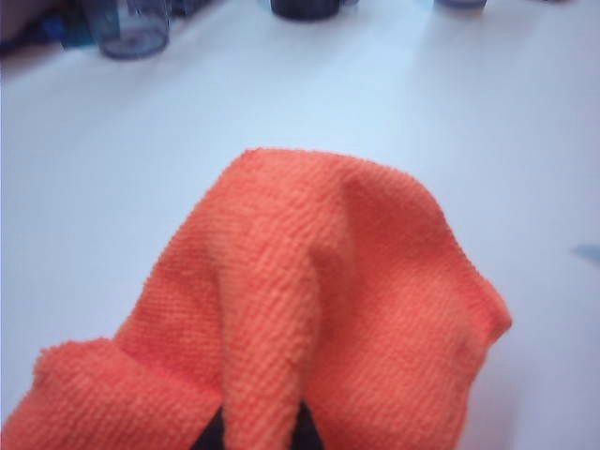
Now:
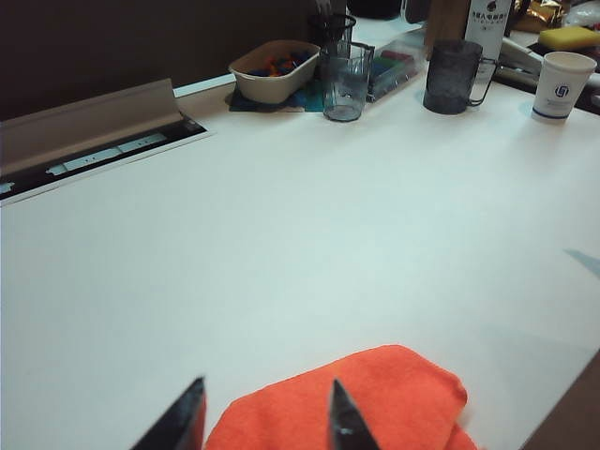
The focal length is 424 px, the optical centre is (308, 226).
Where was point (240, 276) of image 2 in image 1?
out of view
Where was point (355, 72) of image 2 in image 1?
out of view
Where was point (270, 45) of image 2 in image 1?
out of view
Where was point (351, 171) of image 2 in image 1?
[150, 157]
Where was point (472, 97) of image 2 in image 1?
out of view
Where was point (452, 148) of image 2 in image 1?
[330, 79]
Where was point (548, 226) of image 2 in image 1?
[524, 205]
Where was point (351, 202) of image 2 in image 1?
[150, 235]
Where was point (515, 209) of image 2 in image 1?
[458, 181]
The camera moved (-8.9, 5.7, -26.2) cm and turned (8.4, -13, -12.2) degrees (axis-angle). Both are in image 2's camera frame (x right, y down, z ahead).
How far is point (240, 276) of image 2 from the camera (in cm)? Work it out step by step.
Same point in image 1: out of view, so can't triangulate
Estimated depth ≈ 42.5 cm
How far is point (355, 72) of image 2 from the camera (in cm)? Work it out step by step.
Same point in image 1: out of view, so can't triangulate
Estimated depth ≈ 63.7 cm
